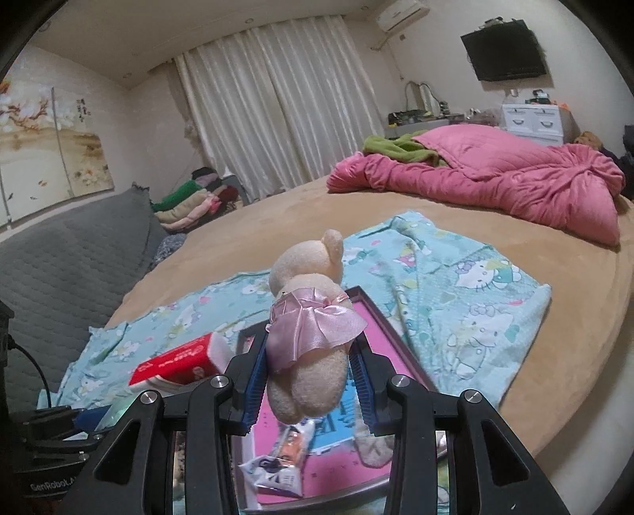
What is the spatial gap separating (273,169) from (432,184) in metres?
2.36

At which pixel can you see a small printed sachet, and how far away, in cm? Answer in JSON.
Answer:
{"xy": [277, 464], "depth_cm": 18.6}

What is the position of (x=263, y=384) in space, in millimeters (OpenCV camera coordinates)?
(-20, 47, 92)

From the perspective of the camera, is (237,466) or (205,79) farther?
(205,79)

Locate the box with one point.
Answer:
[371,322]

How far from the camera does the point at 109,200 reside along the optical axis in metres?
1.20

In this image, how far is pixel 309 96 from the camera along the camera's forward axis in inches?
94.89

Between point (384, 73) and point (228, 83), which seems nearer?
point (228, 83)

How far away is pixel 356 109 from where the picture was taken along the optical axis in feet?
8.55

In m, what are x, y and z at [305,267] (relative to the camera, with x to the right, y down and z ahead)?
(-0.004, -0.002, 0.131)

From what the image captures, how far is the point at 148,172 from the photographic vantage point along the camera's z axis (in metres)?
2.17

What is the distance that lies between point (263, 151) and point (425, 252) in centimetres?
264.1

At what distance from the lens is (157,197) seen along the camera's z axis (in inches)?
93.65

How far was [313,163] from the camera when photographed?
277.8cm

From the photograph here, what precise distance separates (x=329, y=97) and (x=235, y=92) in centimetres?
113.1

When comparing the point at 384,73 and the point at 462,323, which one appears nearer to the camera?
the point at 462,323

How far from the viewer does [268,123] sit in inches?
96.36

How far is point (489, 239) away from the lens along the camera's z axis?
0.43m

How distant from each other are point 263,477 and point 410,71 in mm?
3671
